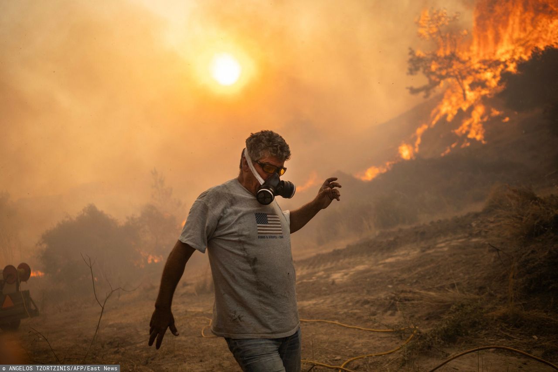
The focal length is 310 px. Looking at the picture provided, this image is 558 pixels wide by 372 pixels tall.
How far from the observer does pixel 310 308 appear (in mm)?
7816

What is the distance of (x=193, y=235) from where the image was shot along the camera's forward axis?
204 centimetres

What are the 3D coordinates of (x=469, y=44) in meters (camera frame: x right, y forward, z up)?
(17.94, 29.62, 13.36)

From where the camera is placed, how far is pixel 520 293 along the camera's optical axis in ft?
17.0

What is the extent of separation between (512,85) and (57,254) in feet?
117

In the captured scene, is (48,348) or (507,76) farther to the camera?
(507,76)

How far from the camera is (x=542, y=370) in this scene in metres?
3.39

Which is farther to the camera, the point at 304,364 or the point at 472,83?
the point at 472,83

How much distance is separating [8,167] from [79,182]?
59.0ft

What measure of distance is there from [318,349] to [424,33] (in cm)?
3701

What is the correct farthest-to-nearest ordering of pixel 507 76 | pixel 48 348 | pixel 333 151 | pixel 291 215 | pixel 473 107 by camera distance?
pixel 333 151 > pixel 473 107 > pixel 507 76 > pixel 48 348 > pixel 291 215

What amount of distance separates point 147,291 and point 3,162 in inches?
576

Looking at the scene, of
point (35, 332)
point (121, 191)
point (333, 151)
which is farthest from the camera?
point (333, 151)

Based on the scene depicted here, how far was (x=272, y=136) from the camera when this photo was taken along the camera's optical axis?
2.46 meters

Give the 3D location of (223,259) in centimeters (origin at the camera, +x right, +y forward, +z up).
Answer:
(-37, 210, -49)

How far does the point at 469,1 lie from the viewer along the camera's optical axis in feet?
98.0

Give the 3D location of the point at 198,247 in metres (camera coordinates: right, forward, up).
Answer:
(-0.51, 1.98, -0.39)

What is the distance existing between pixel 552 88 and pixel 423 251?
16.6 meters

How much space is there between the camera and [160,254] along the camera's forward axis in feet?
96.1

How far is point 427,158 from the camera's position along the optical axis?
31016mm

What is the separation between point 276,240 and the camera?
2.26 meters

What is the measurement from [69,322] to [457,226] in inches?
575

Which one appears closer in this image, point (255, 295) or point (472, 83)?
point (255, 295)
